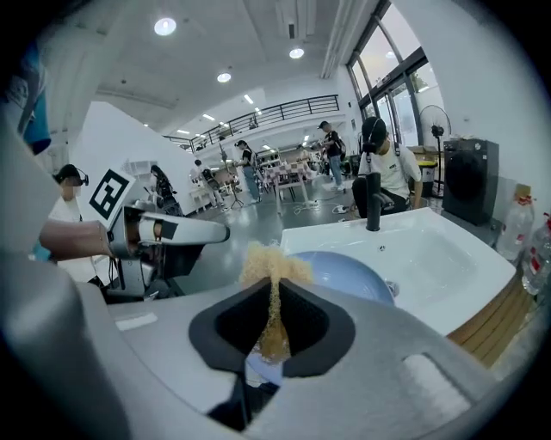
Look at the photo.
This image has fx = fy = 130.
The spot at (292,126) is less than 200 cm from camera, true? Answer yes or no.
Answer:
No
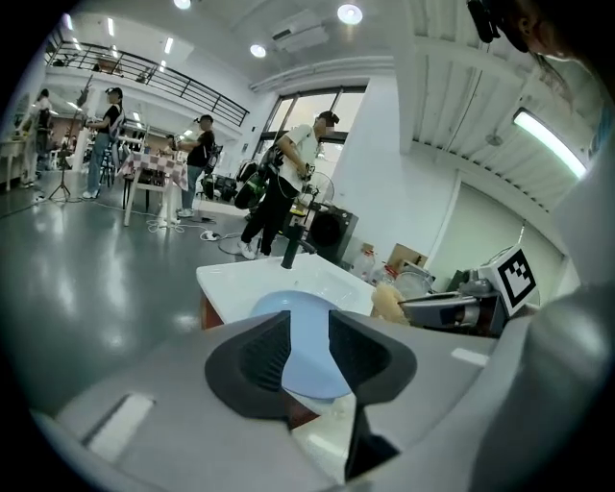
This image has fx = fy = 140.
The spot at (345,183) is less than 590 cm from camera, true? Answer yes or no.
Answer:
Yes
